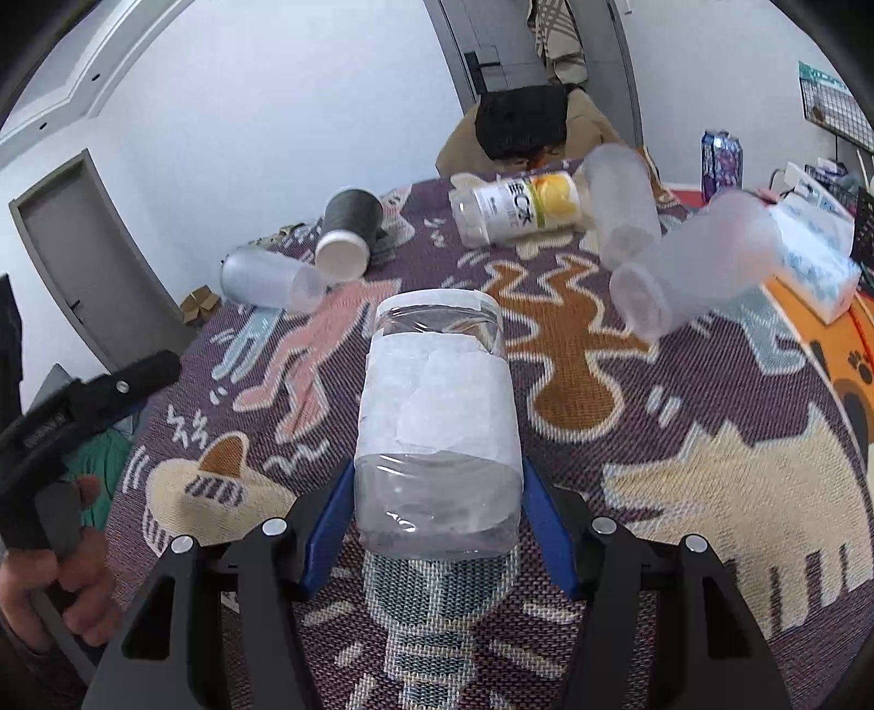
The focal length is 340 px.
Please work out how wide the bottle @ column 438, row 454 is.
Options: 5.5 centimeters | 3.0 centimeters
5.5 centimeters
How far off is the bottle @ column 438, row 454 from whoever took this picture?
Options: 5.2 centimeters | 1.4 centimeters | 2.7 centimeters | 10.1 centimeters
10.1 centimeters
